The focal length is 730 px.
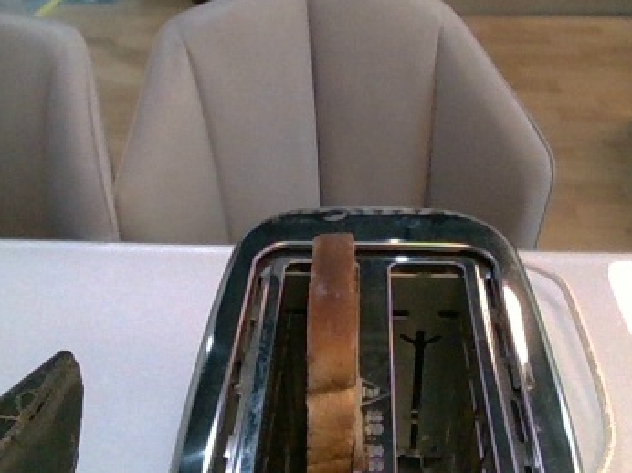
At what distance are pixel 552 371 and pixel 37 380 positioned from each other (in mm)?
261

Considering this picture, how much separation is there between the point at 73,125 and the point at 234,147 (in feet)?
0.605

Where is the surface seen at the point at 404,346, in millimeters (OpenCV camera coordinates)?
(49, 60, 403)

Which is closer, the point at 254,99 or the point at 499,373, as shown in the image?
the point at 499,373

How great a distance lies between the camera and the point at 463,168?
2.885ft

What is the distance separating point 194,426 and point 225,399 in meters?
0.019

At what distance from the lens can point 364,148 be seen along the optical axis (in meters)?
0.899

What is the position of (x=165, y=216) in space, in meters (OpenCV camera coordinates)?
(-0.165, -0.022, 0.798)

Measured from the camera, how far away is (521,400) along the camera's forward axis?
0.298m

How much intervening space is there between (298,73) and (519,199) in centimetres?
30.2

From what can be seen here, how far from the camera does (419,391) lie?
0.424 metres

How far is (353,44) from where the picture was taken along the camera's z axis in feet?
2.850

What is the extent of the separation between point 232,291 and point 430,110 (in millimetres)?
578

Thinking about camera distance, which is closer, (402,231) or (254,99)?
(402,231)

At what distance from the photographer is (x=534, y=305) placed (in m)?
0.349

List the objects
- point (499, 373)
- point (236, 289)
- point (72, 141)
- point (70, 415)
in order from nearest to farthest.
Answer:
point (70, 415)
point (499, 373)
point (236, 289)
point (72, 141)

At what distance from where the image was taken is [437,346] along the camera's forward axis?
1.316 feet

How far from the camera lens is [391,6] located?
863 millimetres

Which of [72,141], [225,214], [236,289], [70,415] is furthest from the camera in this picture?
[225,214]

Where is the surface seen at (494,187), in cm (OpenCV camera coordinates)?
(21.1, -5.9, 86.2)

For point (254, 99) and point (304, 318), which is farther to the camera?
point (254, 99)

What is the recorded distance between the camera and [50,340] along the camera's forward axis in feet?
2.047

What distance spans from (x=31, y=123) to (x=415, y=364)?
58.6 cm
